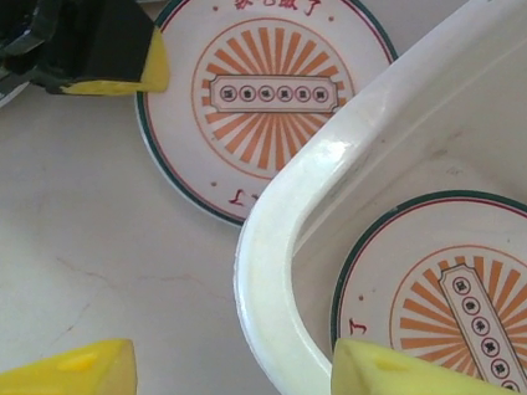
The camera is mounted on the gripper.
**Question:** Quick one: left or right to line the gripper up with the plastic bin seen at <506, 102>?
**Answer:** Right.

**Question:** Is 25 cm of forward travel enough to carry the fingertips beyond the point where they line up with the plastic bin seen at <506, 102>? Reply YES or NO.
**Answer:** YES.

